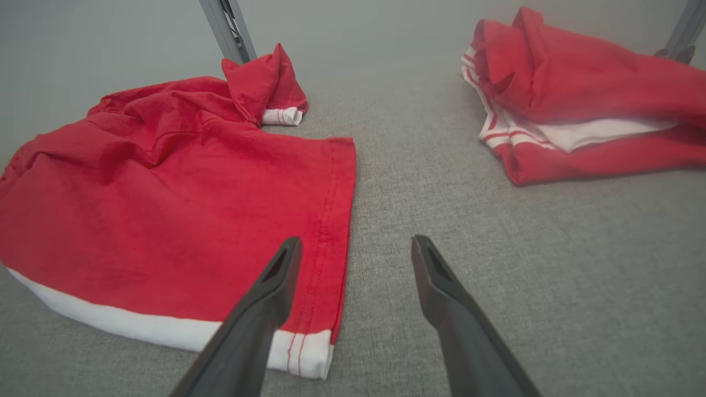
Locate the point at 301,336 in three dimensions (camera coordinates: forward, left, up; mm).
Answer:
(119, 22, -51)

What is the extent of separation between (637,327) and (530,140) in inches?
4.41

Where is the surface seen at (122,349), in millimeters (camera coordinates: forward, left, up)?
(136, 119, -68)

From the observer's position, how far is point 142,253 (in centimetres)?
16.6

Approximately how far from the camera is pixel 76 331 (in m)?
0.15

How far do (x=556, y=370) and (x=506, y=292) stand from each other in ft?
0.12

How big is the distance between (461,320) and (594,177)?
16.3 cm

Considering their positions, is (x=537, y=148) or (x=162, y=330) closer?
(x=162, y=330)

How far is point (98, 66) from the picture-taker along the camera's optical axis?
0.61 m

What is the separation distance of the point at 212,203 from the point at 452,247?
156 mm

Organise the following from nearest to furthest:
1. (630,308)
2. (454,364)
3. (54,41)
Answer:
1. (454,364)
2. (630,308)
3. (54,41)

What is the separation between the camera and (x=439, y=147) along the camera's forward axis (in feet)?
0.66

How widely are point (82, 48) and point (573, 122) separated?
3.012 ft

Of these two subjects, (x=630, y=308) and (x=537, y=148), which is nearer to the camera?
(x=630, y=308)

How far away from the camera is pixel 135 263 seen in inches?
6.37

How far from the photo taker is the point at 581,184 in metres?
0.16

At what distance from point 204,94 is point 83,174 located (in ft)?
0.37

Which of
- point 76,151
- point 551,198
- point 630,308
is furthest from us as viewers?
point 76,151

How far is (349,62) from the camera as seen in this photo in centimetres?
64.1

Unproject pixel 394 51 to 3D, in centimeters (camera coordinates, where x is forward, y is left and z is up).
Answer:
(62.8, -9.9, 39.2)

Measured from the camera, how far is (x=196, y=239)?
16.5 cm

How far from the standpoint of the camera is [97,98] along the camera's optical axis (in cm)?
66.2

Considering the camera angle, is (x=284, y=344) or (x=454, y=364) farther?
(x=284, y=344)
